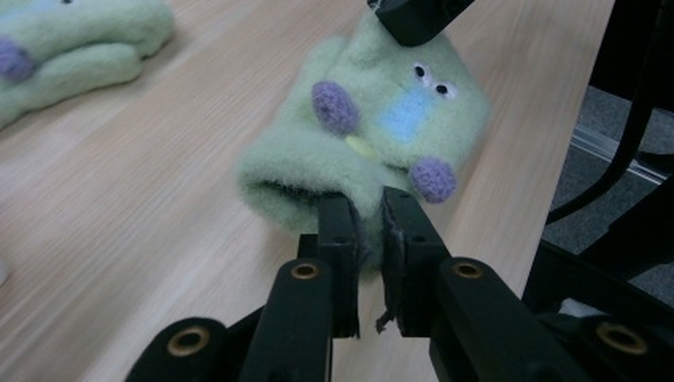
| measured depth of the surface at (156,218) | 13.6 centimetres. |
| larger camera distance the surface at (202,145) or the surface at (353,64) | The surface at (202,145). |
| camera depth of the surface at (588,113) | 100.4 centimetres. |
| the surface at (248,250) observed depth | 13.3 centimetres. |
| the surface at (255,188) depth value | 9.4 centimetres. |
